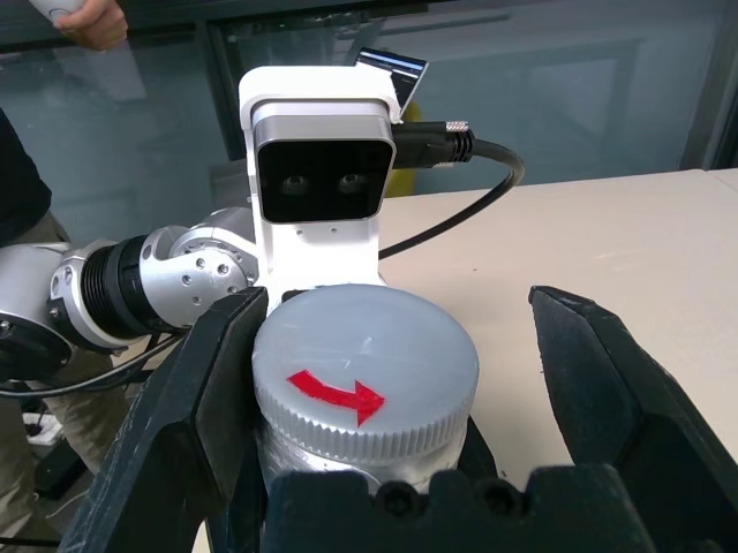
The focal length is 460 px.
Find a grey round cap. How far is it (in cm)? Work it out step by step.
Position in the image: (367, 369)
Opposite edges: (253, 363), (475, 384)
Size in pixels = sqrt((475 - 253)^2 + (384 - 363)^2) = 223 px
Physical size ≈ 4.8 cm
Depth = focal length * physical size / size in pixels = 460 * 4.8 / 223 = 9.9 cm
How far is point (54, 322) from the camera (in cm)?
25.8
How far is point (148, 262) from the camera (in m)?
0.238
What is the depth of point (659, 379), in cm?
8.2
